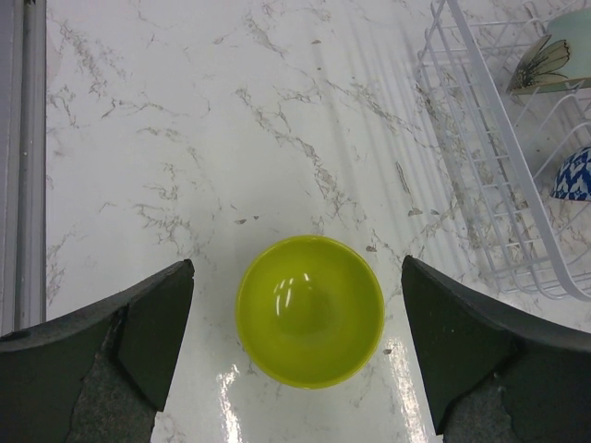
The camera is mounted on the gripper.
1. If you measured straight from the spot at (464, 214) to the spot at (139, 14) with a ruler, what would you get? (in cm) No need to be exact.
roughly 42 cm
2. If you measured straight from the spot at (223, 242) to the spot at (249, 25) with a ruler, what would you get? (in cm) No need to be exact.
roughly 26 cm
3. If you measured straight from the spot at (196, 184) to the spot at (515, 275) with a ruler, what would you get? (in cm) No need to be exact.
roughly 32 cm
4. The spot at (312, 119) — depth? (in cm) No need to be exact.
I'd say 38 cm.
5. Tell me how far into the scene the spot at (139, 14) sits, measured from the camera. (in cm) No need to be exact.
The spot at (139, 14) sits about 40 cm away.
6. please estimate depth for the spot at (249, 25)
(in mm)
414 mm.
